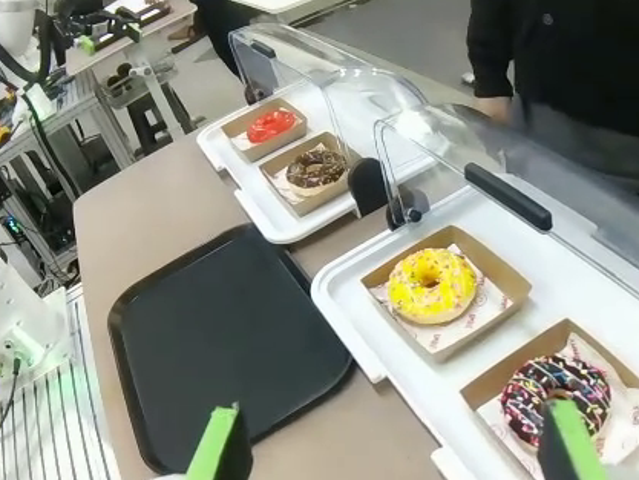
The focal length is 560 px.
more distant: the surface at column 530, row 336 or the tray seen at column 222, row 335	the tray seen at column 222, row 335
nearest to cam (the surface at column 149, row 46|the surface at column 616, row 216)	the surface at column 616, row 216
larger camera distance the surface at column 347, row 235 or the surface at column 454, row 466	the surface at column 347, row 235
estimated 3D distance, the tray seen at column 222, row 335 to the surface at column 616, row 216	46.7 centimeters
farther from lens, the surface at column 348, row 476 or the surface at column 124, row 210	the surface at column 124, row 210
